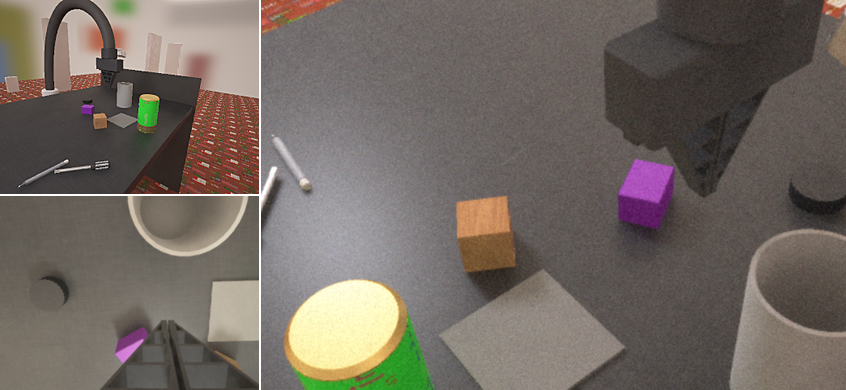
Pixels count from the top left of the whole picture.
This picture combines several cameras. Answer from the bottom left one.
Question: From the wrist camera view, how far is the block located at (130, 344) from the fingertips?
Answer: Estimated at 114 mm.

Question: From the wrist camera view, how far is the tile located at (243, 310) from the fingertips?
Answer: Estimated at 161 mm.

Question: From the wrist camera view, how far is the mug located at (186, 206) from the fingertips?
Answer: Estimated at 147 mm.

